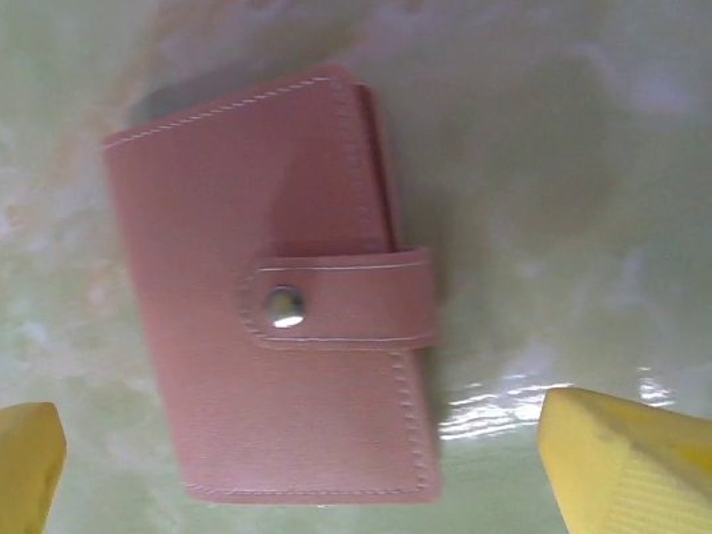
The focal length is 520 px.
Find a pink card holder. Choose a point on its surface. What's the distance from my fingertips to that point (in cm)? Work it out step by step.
Where the fingertips would meet: at (299, 421), depth ≈ 9.3 cm
Pink card holder: at (288, 304), depth ≈ 12.1 cm
Ahead = object depth - fingertip depth = 12.1 - 9.3 = 2.8 cm
Right of the fingertips ≈ -0.2 cm
Down from the fingertips ≈ -1.6 cm
Total distance = sqrt(ahead^2 + right^2 + down^2) = sqrt(2.8^2 + (-0.2)^2 + (-1.6)^2) = 3.2 cm
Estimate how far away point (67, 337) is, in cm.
17.8
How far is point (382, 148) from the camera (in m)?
0.124
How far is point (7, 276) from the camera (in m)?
0.184
